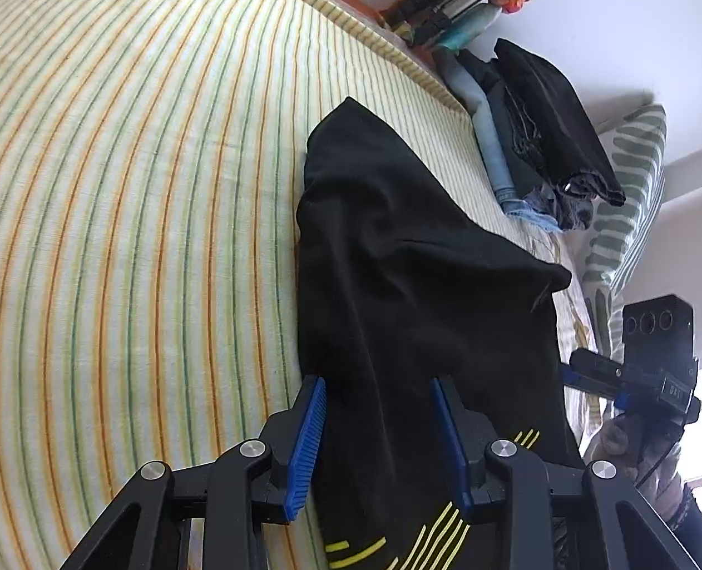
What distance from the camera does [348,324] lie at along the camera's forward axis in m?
0.121

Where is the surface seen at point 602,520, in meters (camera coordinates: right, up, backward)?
(0.047, -0.045, -0.041)

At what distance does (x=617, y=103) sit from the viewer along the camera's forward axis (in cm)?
55.9

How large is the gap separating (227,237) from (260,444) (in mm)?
79

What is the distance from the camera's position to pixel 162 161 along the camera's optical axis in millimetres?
113

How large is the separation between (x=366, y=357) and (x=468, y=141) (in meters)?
0.338

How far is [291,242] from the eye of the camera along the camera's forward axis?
0.471ft

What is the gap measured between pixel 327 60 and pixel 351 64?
0.031m

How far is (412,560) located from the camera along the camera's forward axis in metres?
0.108

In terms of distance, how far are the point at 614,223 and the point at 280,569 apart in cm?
86.4

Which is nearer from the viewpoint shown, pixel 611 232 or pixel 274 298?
pixel 274 298

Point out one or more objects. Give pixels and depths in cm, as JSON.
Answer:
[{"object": "bed", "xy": [106, 203], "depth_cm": 9.5}, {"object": "green patterned pillow", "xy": [633, 169], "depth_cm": 58.0}]

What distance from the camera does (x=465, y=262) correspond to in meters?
0.161

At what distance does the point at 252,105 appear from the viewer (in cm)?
15.3

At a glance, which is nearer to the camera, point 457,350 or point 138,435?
point 138,435

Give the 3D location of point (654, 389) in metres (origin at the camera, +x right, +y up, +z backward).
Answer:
(0.204, -0.069, -0.159)

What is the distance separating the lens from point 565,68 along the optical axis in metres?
0.479

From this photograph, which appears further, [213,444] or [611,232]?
[611,232]
